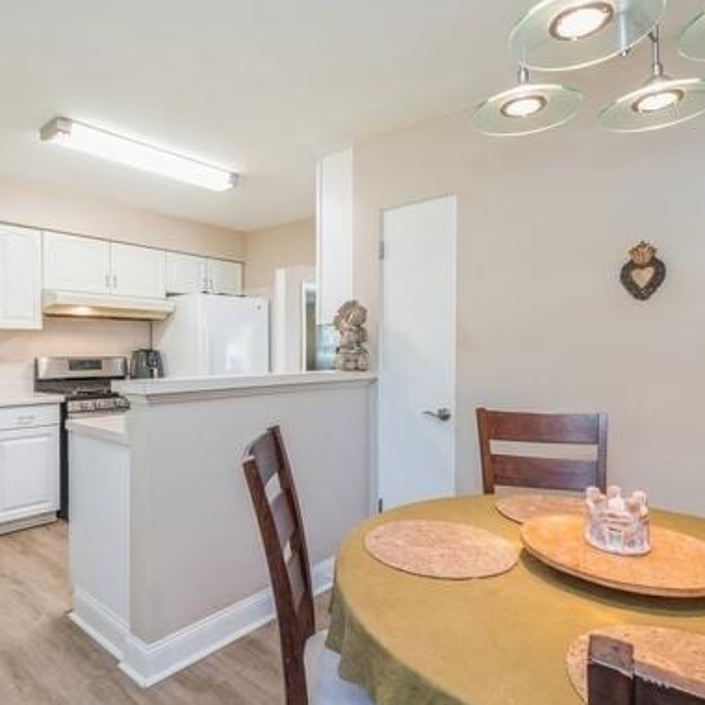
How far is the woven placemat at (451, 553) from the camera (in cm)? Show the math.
Endpoints: (364, 539), (519, 558)
Real size ≈ 37.9 cm
Size in the image = √((519 - 364)² + (558 - 539)²) = 156 px
Focal length ≈ 500 px
Distance from the camera = focal length · real size / size in the image = 500 · 37.9 / 156 = 121.5 cm
